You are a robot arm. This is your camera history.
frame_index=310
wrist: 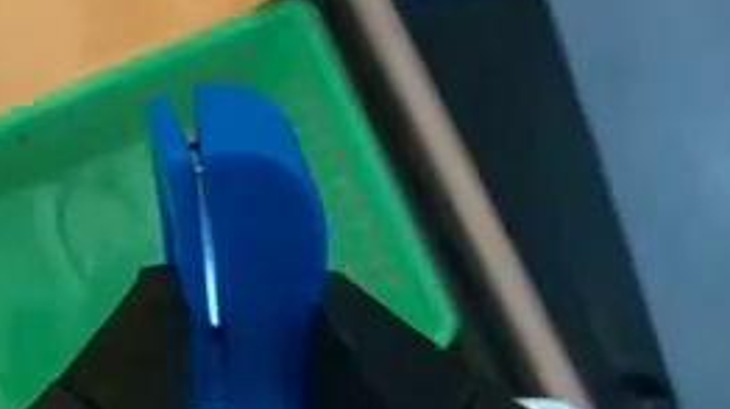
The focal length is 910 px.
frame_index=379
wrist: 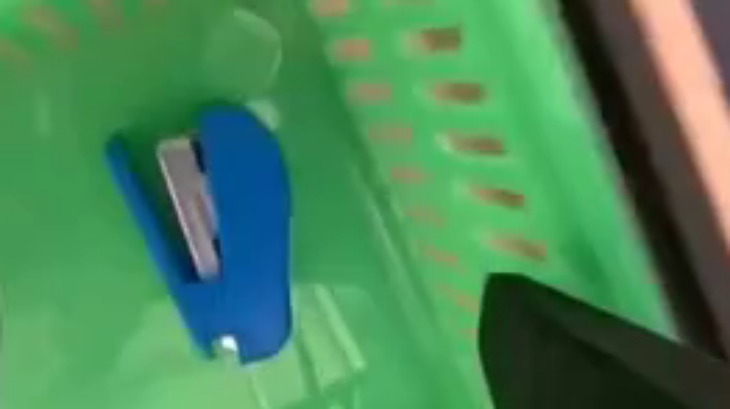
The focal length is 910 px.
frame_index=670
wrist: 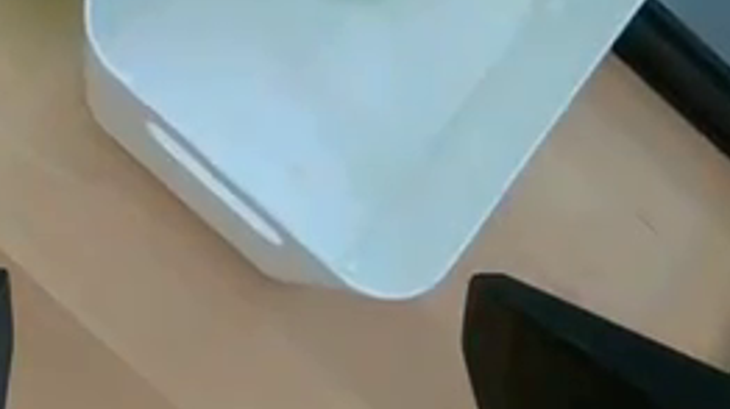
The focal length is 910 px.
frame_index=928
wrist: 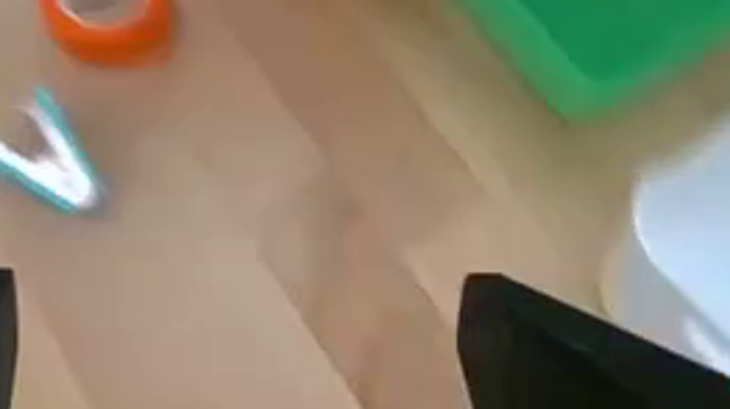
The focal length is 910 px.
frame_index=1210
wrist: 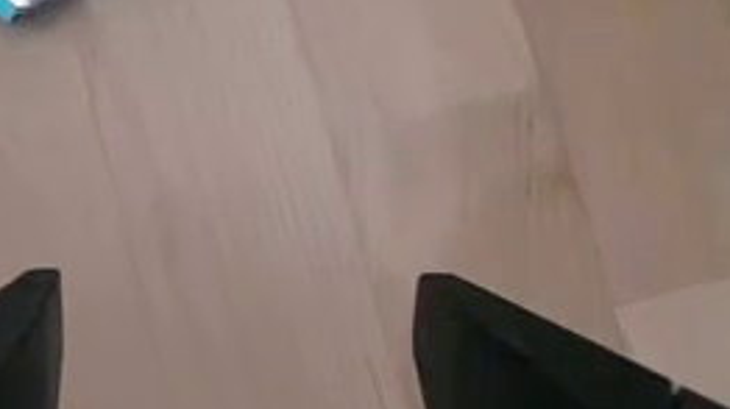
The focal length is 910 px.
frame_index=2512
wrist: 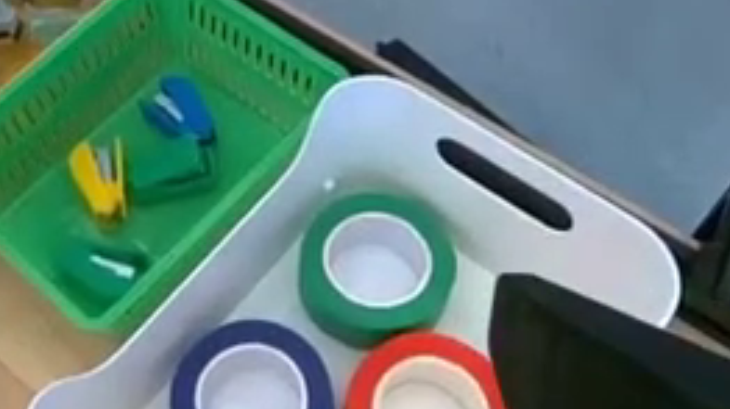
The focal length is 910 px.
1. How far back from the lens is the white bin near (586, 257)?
About 0.355 metres
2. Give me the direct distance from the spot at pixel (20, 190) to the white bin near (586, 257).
About 0.240 metres
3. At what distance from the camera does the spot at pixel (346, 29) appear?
About 1.536 metres
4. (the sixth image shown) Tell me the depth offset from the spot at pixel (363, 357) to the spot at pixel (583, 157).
About 1.064 metres
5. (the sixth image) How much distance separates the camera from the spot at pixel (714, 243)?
About 0.400 metres
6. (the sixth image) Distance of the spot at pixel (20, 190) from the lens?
About 0.397 metres
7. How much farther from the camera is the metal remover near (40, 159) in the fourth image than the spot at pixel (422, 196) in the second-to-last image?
0.199 metres
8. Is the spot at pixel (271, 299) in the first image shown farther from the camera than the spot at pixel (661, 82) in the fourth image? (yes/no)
No
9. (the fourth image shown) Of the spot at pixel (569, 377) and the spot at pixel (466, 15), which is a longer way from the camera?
The spot at pixel (466, 15)
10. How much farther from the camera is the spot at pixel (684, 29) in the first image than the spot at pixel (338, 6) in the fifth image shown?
1.148 metres
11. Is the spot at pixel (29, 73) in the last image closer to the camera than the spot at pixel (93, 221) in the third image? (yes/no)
No
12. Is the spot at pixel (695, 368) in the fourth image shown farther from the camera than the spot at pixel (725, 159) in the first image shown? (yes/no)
No
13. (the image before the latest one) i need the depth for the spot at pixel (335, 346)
About 0.191 metres
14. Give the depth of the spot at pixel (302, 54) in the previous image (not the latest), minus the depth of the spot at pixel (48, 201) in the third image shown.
-0.123 metres
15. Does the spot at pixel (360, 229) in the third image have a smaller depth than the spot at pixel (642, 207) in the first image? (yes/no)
Yes
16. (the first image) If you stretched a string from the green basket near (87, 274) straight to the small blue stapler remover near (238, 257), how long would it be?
About 0.223 metres
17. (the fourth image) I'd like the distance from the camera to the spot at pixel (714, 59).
About 0.423 metres
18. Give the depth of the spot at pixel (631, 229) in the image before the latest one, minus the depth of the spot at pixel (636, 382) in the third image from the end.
0.123 metres
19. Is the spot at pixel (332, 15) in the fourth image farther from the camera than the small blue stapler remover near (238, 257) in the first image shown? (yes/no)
Yes
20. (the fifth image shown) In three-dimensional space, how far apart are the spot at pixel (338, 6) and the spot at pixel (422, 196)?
About 0.044 metres
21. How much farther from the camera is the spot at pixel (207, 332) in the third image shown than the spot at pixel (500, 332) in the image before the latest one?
0.242 metres
